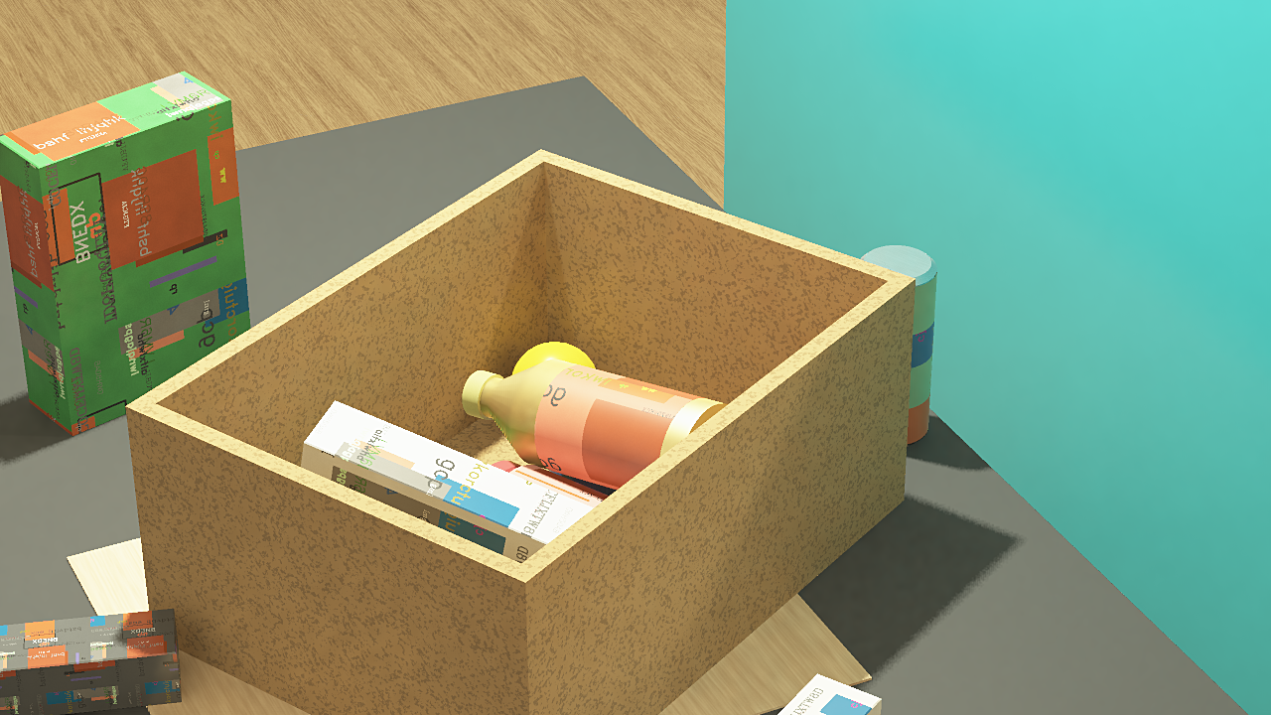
how far away is the box at <123, 245> from the camera in this shot
Tell me briefly.
Answer:
The box at <123, 245> sits about 1.98 m away.
how far away is the bottle at <586, 418> from the camera in this shot
Tell me briefly.
Answer:
The bottle at <586, 418> sits about 1.79 m away.
how far away is point <753, 76> from the camera in this shot
Tell me briefly.
Answer:
Point <753, 76> sits about 2.52 m away.
how far away is point <312, 598> from the camera in this shot
Tell me briefly.
Answer:
Point <312, 598> sits about 1.70 m away.
